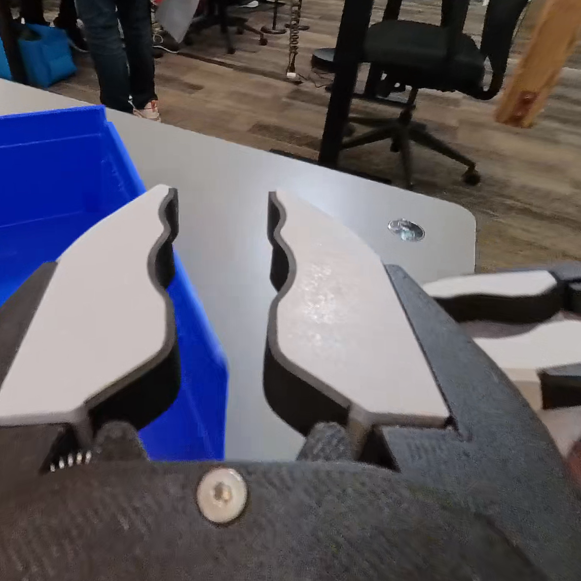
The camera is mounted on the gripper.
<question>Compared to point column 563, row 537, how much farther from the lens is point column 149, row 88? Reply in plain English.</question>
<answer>1.7 meters farther.</answer>
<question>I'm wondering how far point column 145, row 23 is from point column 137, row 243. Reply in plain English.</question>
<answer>Approximately 2.0 meters.</answer>
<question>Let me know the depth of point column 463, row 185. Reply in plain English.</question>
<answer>I'd say 1.9 meters.</answer>
